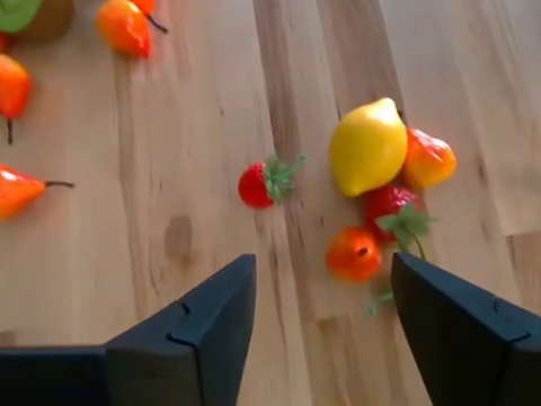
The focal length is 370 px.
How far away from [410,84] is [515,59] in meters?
0.076

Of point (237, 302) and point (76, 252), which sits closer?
point (237, 302)

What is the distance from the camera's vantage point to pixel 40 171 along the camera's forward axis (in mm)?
236

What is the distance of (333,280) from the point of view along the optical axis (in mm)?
214

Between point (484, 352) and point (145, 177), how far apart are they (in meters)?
0.210

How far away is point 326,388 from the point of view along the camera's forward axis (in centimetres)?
20.2

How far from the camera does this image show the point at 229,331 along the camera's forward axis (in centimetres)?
7.5

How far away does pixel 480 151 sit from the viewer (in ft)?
0.736

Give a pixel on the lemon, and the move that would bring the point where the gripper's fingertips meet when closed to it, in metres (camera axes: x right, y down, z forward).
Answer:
(366, 147), offset (0.034, -0.048, 0.084)

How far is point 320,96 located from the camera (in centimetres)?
23.7

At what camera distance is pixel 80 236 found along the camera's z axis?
0.227 meters

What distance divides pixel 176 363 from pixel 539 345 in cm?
5.5

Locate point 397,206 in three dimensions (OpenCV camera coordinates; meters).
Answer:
(0.068, 0.002, 0.192)

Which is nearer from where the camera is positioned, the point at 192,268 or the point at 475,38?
the point at 192,268

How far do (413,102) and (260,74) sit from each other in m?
0.102

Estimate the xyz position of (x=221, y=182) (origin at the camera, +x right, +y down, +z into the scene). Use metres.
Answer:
(-0.030, -0.013, 0.229)

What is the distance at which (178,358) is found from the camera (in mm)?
53
